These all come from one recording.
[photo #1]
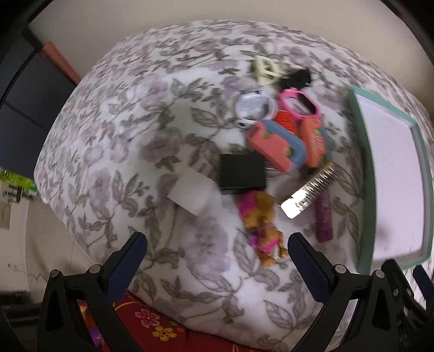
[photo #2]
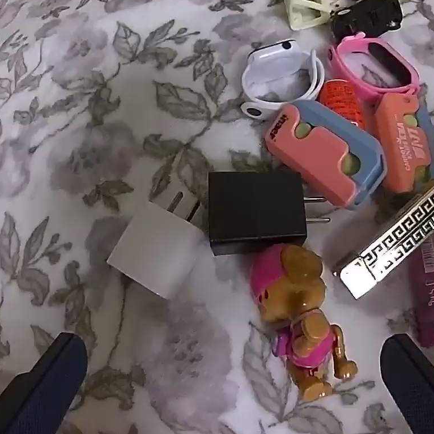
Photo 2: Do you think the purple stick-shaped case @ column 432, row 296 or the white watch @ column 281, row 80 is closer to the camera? The purple stick-shaped case.
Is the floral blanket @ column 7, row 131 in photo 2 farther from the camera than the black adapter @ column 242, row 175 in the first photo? Yes.
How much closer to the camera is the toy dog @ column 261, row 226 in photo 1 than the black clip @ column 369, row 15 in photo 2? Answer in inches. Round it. 2 inches.
